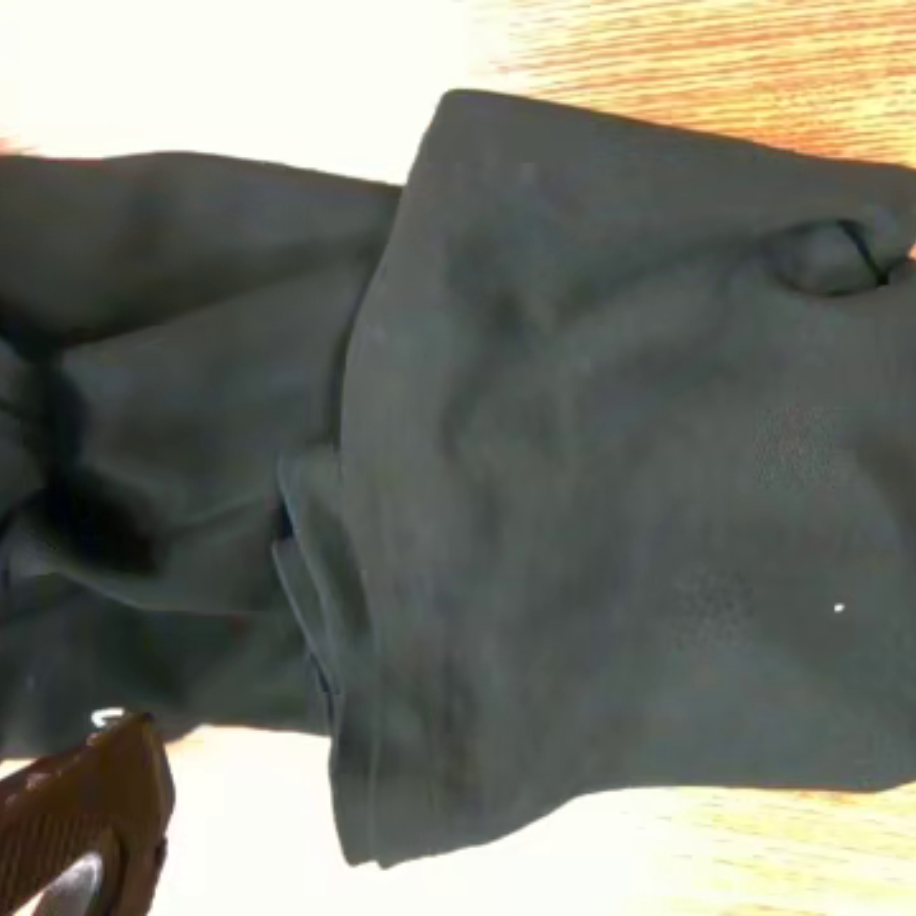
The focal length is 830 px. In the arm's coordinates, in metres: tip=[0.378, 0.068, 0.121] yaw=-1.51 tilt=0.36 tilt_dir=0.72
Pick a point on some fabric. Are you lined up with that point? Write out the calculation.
Fabric: pixel (479, 431)
Going straight down, the gripper lands at: (675, 557)
Gap right in the image: about -0.047 m
Gap up in the image: about 0.026 m
Image right, in the arm's axes = (cos(yaw), sin(yaw)) = (cos(-1.51), sin(-1.51)) = (0.061, -0.998)
Image up, in the arm's axes = (-sin(yaw), cos(yaw)) = (0.998, 0.061)
Move = gap right * image right + gap up * image up = -0.047 * (0.061, -0.998) + 0.026 * (0.998, 0.061) = (0.023, 0.048) m
New position = tip + move = (0.378, 0.068) + (0.023, 0.048) = (0.401, 0.116) m
Length of the move = sqrt(0.023^2 + 0.048^2) = 0.053 m
Lined up (within 0.02 m)? 0.053 >= 0.02, so no
